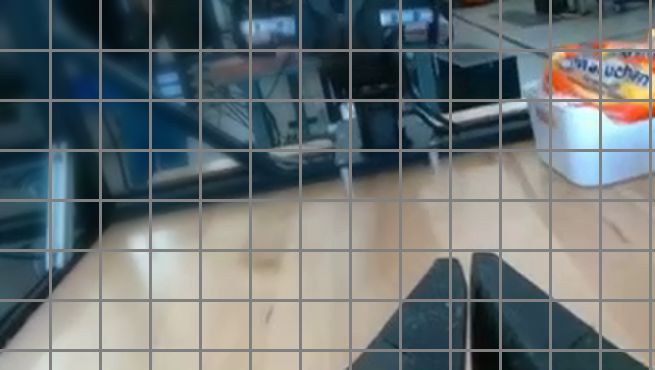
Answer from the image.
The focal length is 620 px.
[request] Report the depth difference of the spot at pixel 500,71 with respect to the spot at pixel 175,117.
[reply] About 131.2 centimeters.
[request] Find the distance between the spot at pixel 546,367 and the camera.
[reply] About 6.5 centimeters.
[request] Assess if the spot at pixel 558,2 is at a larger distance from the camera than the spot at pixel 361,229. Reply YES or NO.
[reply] YES.
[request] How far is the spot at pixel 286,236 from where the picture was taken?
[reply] About 63.3 centimeters.
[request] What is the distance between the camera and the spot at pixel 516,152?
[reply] About 71.0 centimeters.
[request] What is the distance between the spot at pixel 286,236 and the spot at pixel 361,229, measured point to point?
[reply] About 7.9 centimeters.
